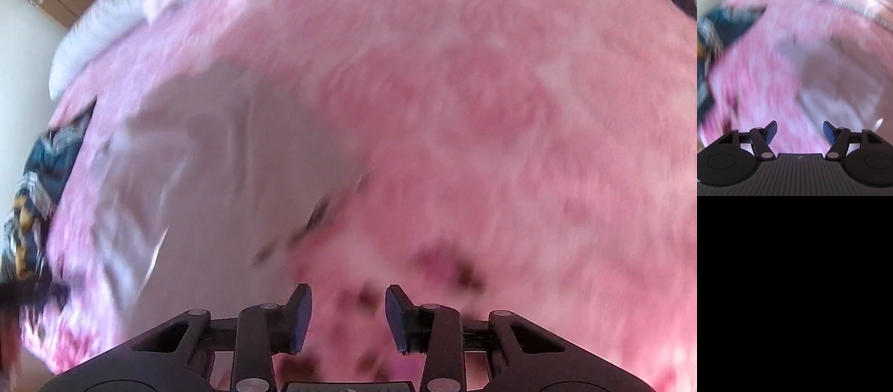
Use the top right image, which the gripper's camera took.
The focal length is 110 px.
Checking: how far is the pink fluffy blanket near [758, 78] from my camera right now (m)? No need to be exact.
Close to 0.26 metres.

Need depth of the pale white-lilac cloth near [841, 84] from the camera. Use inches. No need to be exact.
Approximately 10 inches.

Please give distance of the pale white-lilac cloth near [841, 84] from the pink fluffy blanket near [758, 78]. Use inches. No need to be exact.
8 inches or so.

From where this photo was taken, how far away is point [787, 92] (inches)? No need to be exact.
It's roughly 10 inches from the lens.

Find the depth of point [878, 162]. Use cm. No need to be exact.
The camera is 4 centimetres from point [878, 162].

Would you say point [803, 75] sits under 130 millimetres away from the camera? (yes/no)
No.

